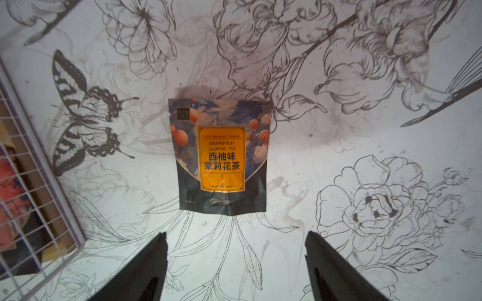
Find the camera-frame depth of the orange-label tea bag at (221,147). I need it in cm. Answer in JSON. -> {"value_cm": 13.6}
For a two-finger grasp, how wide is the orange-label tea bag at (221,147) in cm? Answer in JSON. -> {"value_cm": 3.7}
